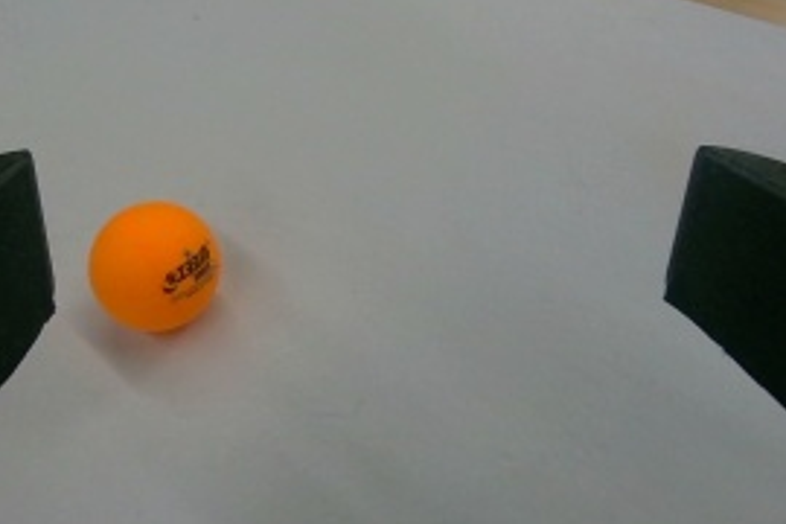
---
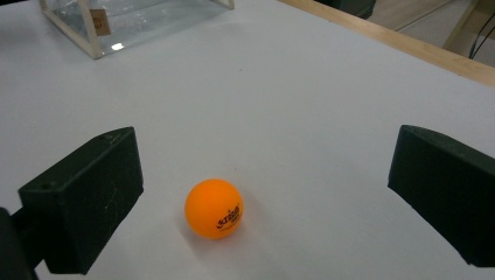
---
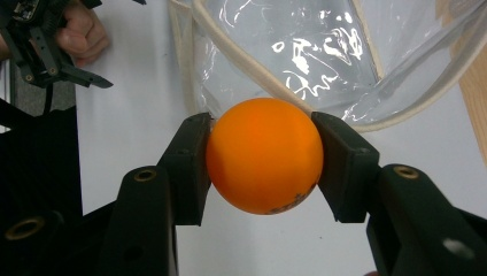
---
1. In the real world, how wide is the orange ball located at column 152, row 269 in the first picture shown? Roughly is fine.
40 mm
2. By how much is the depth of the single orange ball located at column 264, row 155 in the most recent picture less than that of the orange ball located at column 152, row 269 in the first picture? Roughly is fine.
98 mm
